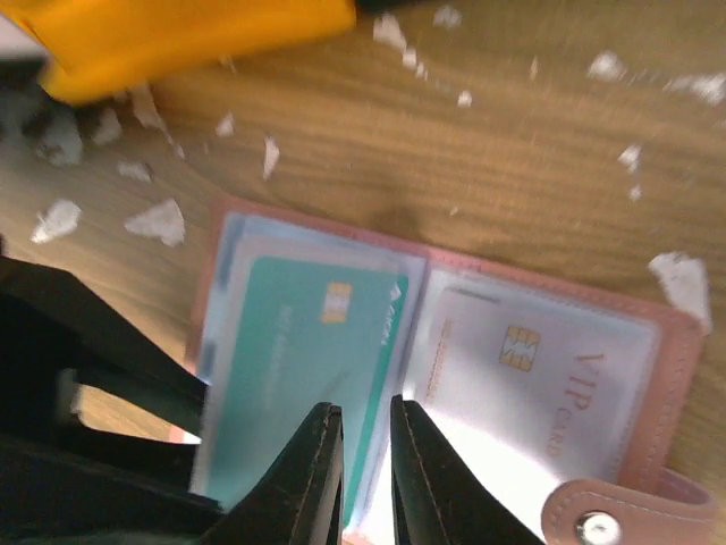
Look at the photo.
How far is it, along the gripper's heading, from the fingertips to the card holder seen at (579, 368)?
I'd say 2.9 cm.

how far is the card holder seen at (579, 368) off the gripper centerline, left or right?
Approximately 6.0 cm to the right.

